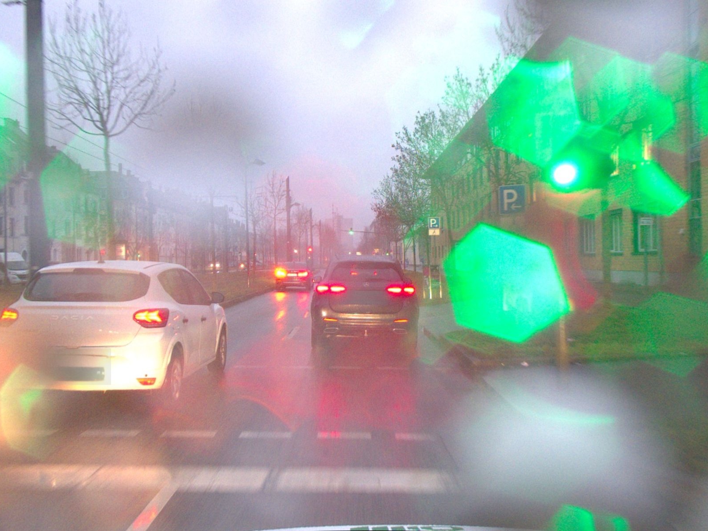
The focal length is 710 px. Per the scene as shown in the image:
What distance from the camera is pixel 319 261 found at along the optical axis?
11562mm

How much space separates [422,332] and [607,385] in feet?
11.6

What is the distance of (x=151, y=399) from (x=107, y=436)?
1.51ft

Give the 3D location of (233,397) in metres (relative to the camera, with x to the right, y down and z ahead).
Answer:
(-1.38, 1.43, 8.19)

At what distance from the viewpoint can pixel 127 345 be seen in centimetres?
644

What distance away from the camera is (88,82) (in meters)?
16.6

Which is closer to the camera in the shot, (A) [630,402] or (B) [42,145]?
(A) [630,402]

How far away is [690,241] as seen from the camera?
2671 cm

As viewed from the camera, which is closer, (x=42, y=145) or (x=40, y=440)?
(x=40, y=440)

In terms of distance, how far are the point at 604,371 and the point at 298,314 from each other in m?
4.69

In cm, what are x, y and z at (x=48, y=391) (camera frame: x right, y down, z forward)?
(-267, 105, 630)

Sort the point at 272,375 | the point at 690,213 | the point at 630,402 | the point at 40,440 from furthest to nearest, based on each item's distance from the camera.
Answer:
the point at 690,213
the point at 272,375
the point at 630,402
the point at 40,440

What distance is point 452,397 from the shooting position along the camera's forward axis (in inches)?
443

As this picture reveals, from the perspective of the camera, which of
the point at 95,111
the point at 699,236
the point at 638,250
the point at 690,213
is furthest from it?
the point at 638,250

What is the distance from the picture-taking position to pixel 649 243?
31.2 meters

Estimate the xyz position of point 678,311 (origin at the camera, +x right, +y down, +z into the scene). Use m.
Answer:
(7.44, 1.00, 16.22)

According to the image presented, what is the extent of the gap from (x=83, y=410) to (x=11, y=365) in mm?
760

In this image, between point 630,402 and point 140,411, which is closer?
point 140,411

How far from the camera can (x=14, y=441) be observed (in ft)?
20.3

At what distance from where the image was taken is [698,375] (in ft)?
28.8

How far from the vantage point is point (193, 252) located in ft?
22.1

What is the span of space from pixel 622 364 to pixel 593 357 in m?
0.50

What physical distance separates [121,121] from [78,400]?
40.4 feet
